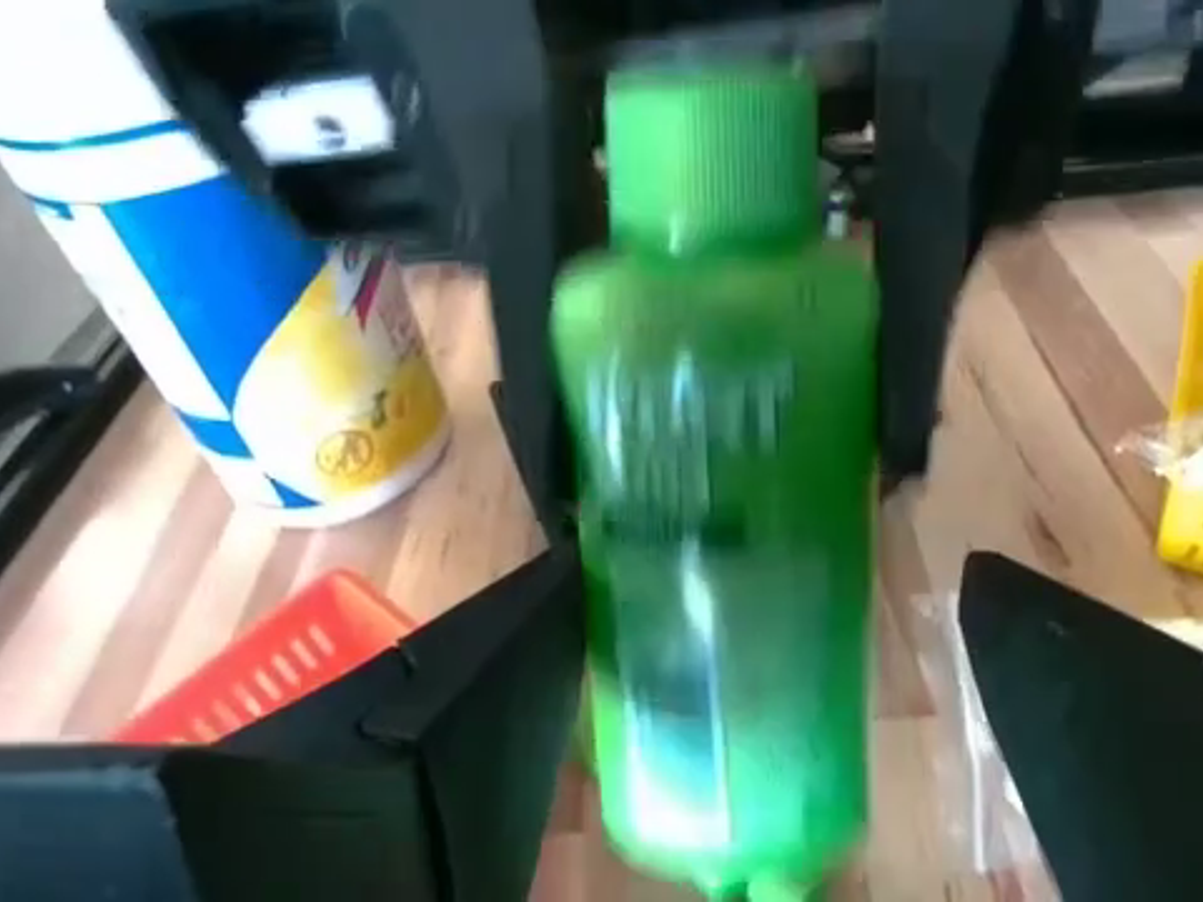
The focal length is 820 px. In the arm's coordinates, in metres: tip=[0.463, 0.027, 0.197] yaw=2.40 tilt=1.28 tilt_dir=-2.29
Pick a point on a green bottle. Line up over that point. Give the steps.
Green bottle: pixel (715, 316)
Where the gripper would land: (782, 599)
Error right in the image ≈ -0.005 m
Error up in the image ≈ -0.003 m
Image right, in the arm's axes = (cos(yaw), sin(yaw)) = (cos(2.40), sin(2.40)) = (-0.737, 0.675)
Image up, in the arm's axes = (-sin(yaw), cos(yaw)) = (-0.675, -0.737)
Move = error right × image right + error up × image up = -0.005 × (-0.737, 0.675) + (-0.003) × (-0.675, -0.737) = (0.006, -0.001) m
Goal = tip + move = (0.463, 0.027) + (0.006, -0.001) = (0.469, 0.026) m
Length of the move = √(0.006² + (-0.001)²) = 0.006 m
Lined up before moving (within 0.02 m)? 0.006 < 0.02, so yes
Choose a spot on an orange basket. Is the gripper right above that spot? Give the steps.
Orange basket: pixel (337, 625)
Where the gripper would land: (782, 599)
Error right in the image ≈ -0.148 m
Error up in the image ≈ 0.110 m, after correcting for the viewing angle (in raw pixels, the point is below the landing spot)
Image right, in the arm's axes = (cos(yaw), sin(yaw)) = (cos(2.40), sin(2.40)) = (-0.737, 0.675)
Image up, in the arm's axes = (-sin(yaw), cos(yaw)) = (-0.675, -0.737)
Move = error right × image right + error up × image up = -0.148 × (-0.737, 0.675) + 0.110 × (-0.675, -0.737) = (0.035, -0.181) m
Goal = tip + move = (0.463, 0.027) + (0.035, -0.181) = (0.498, -0.154) m
Length of the move = √(0.035² + (-0.181)²) = 0.184 m
Lined up (within 0.02 m)? 0.184 ≥ 0.02, so no
